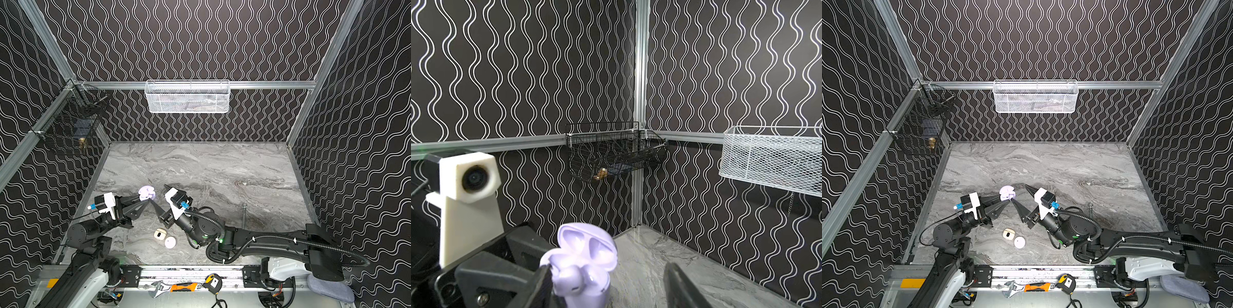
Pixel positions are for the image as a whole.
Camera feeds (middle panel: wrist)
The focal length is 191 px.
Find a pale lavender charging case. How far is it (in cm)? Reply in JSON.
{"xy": [586, 298], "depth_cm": 10.7}
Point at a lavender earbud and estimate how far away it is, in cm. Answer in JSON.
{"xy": [570, 279], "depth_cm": 10.7}
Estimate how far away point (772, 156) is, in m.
0.440
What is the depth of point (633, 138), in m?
0.820
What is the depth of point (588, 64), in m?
0.635
